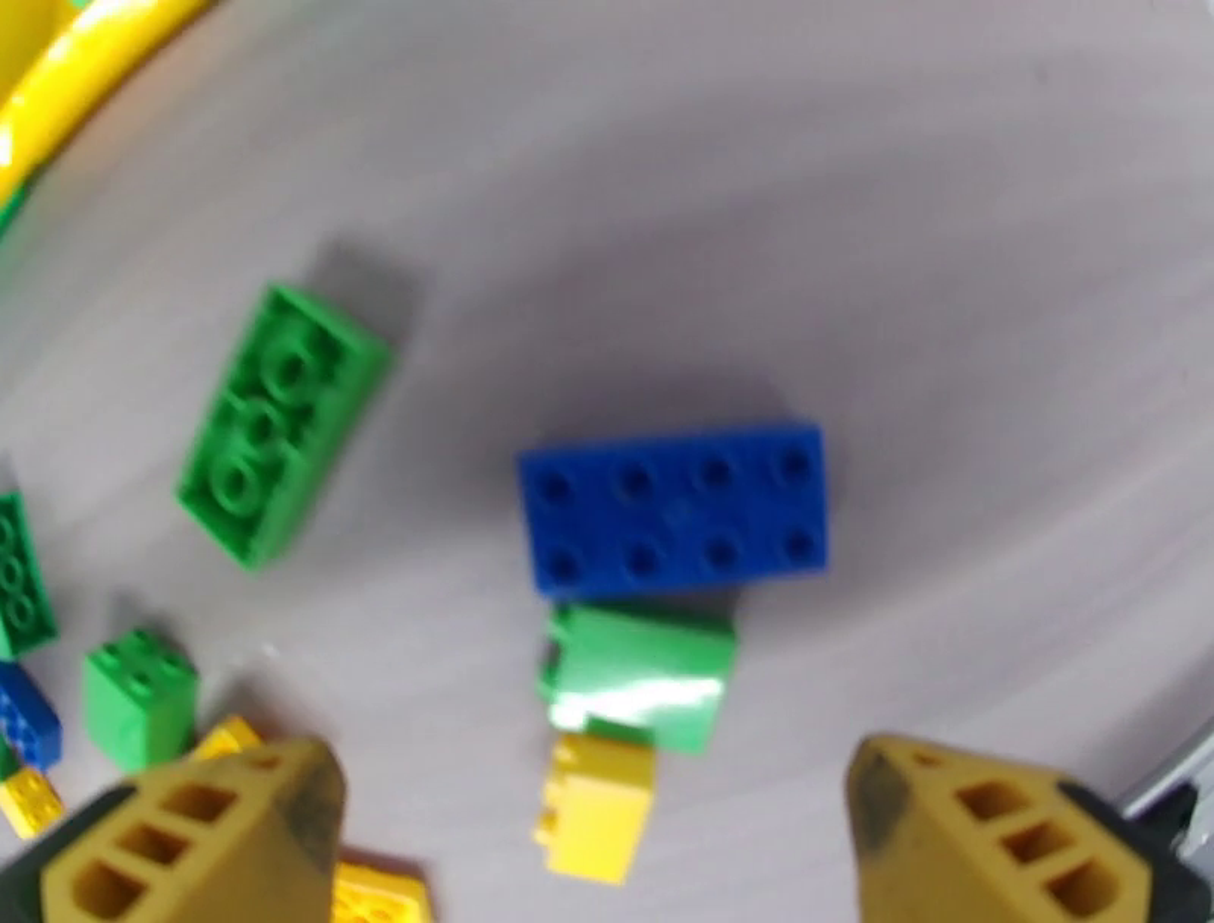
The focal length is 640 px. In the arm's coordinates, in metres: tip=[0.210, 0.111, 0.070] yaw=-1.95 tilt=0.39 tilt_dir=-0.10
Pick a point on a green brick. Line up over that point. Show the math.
Green brick: pixel (639, 674)
Spot straight below the gripper: (634, 670)
Gap right in the picture ≈ 0.002 m
Gap up in the picture ≈ -0.001 m
Picture right, in the arm's axes = (cos(yaw), sin(yaw)) = (cos(-1.95), sin(-1.95)) = (-0.370, -0.929)
Picture up, in the arm's axes = (-sin(yaw), cos(yaw)) = (0.929, -0.370)
Move = gap right × picture right + gap up × picture up = 0.002 × (-0.370, -0.929) + (-0.001) × (0.929, -0.370) = (-0.002, -0.001) m
New position = tip + move = (0.210, 0.111) + (-0.002, -0.001) = (0.208, 0.110) m
Distance to move = √((-0.002)² + (-0.001)²) = 0.002 m
Lined up to begin with (within 0.02 m)? 0.002 < 0.02, so yes
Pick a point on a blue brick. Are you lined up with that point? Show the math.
Blue brick: pixel (674, 509)
Spot straight below the gripper: (634, 670)
Gap right in the picture ≈ 0.008 m
Gap up in the picture ≈ 0.037 m
Picture right, in the arm's axes = (cos(yaw), sin(yaw)) = (cos(-1.95), sin(-1.95)) = (-0.370, -0.929)
Picture up, in the arm's axes = (-sin(yaw), cos(yaw)) = (0.929, -0.370)
Move = gap right × picture right + gap up × picture up = 0.008 × (-0.370, -0.929) + 0.037 × (0.929, -0.370) = (0.031, -0.021) m
New position = tip + move = (0.210, 0.111) + (0.031, -0.021) = (0.241, 0.090) m
Distance to move = √(0.031² + (-0.021)²) = 0.037 m
Lined up (within 0.02 m)? 0.037 ≥ 0.02, so no
